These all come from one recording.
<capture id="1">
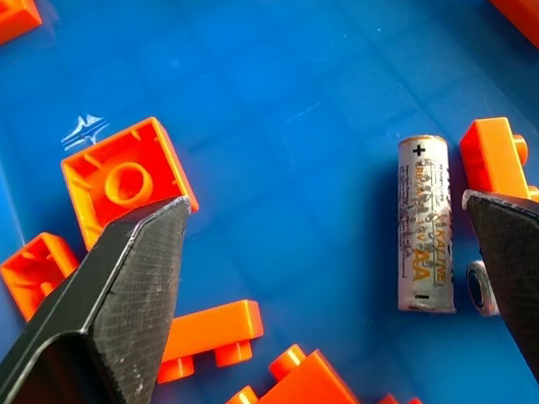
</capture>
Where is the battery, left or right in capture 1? right
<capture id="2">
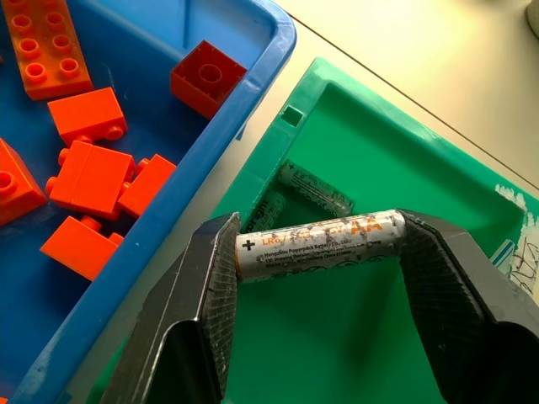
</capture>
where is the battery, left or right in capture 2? right
